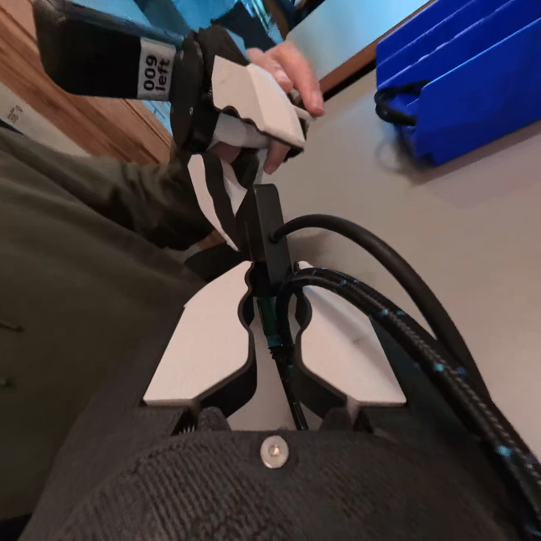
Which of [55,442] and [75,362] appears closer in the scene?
[55,442]

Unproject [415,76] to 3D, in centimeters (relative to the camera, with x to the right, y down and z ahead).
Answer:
(22.7, -30.3, 39.4)

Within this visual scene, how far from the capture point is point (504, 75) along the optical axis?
23.3 cm

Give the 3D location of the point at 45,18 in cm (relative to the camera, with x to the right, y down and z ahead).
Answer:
(-12.5, -13.9, 14.4)

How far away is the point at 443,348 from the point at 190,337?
0.07 m

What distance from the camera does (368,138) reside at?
43.5 cm

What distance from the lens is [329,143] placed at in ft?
1.66

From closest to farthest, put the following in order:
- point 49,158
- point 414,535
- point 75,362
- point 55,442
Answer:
point 414,535 → point 55,442 → point 75,362 → point 49,158

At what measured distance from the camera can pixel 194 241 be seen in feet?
1.43

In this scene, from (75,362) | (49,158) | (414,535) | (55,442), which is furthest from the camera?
(49,158)

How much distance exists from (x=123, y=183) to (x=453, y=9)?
1.720 ft

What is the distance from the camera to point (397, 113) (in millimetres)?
296

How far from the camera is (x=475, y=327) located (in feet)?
0.63

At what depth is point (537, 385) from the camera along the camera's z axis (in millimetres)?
155

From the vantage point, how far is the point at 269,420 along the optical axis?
0.795 feet

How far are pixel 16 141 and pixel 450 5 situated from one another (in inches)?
23.25

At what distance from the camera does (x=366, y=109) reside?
19.67 inches

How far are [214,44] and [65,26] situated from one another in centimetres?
8.2

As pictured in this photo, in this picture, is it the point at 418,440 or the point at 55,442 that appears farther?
the point at 55,442

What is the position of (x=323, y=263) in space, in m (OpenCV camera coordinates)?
(0.071, -0.009, 0.325)

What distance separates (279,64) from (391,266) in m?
0.18

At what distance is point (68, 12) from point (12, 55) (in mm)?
755

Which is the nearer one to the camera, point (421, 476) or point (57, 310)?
point (421, 476)
